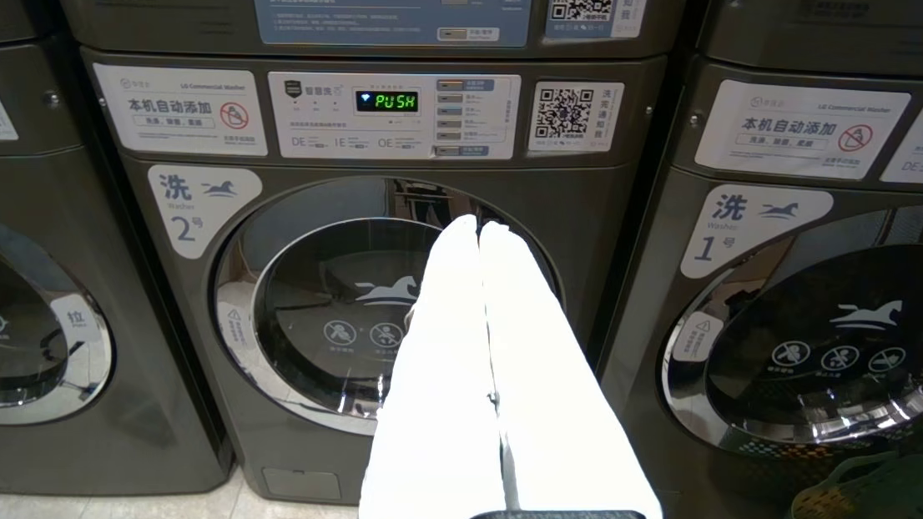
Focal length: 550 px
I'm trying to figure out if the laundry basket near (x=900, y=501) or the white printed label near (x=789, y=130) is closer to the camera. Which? The white printed label is nearer.
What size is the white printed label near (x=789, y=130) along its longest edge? My estimate is 193 millimeters.
